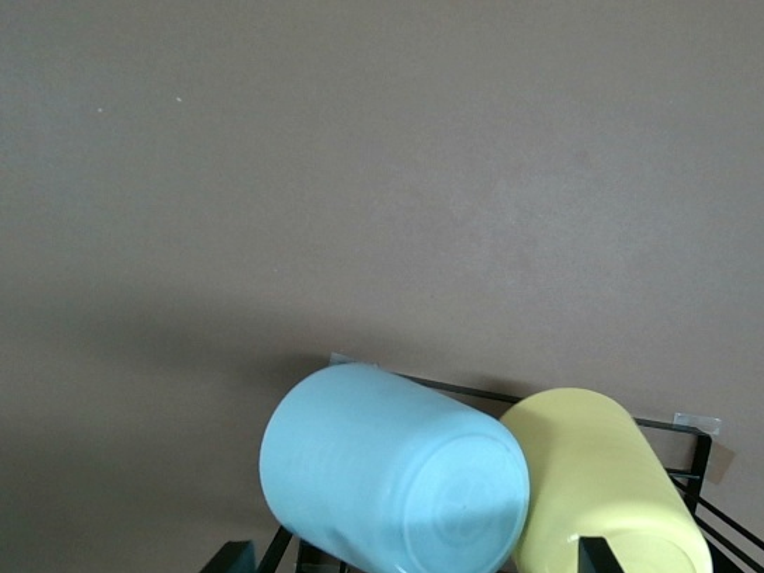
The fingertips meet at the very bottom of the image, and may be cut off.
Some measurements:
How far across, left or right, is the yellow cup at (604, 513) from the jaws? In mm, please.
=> From here, 57 millimeters right.
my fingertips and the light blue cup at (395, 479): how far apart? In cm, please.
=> The gap is 2.3 centimeters.
